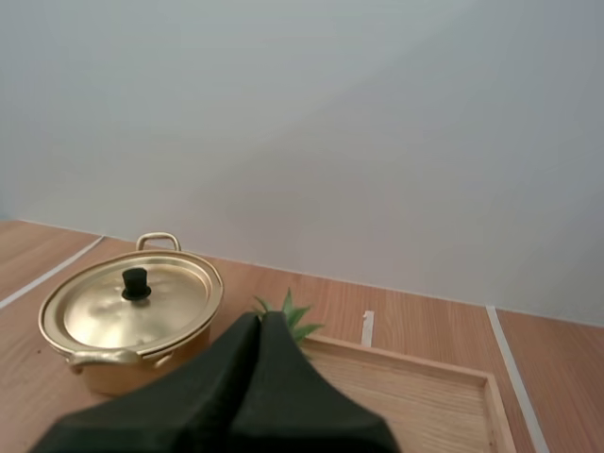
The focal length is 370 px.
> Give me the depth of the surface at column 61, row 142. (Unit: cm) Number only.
55.6
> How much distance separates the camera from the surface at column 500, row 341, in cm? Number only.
48.3
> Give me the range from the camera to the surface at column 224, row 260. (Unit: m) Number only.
0.574
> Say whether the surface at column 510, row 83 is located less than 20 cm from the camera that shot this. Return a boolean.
false
